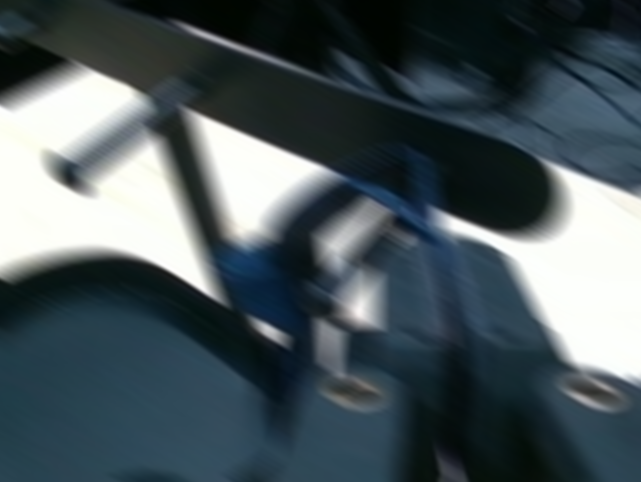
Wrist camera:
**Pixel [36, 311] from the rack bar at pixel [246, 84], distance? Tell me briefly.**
It's about 26.8 cm.

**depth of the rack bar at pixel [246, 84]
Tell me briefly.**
I'd say 15.1 cm.

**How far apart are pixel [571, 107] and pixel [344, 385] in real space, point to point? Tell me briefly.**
The distance is about 164.7 cm.

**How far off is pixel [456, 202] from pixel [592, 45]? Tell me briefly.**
I get 187.4 cm.

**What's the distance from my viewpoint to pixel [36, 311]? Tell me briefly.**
Close to 36.8 cm.

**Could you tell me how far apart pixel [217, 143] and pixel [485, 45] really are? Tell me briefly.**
The distance is about 123.8 cm.

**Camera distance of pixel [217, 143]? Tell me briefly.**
47.5 cm, roughly.

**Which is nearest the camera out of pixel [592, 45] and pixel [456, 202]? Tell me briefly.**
Pixel [456, 202].

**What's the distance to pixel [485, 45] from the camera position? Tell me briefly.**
154.5 cm or so.

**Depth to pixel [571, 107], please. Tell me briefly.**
Around 155.7 cm.

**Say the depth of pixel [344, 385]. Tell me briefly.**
7.3 cm, roughly.

